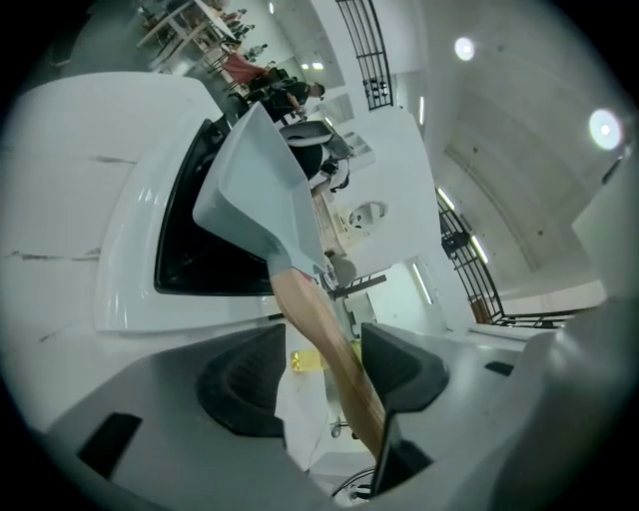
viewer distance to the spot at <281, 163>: 0.219 metres
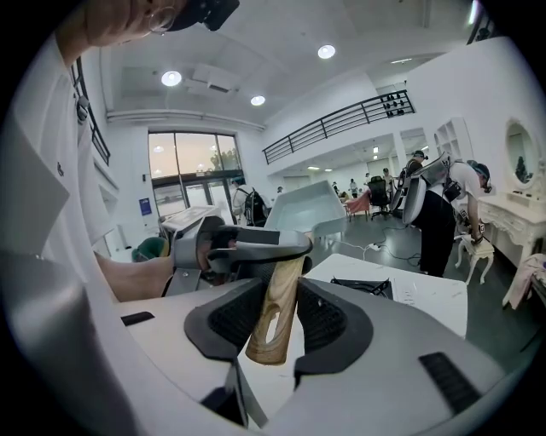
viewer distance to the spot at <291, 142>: 4.769 metres
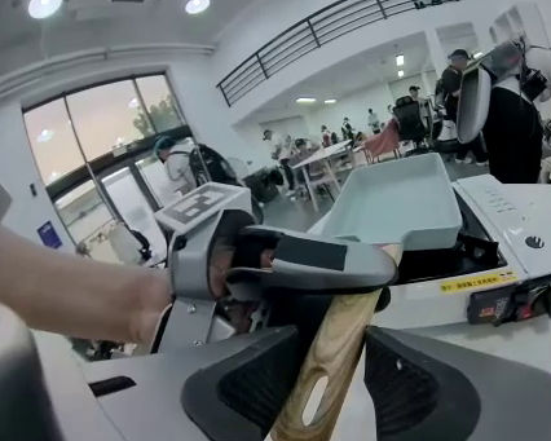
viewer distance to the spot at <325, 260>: 0.110 metres
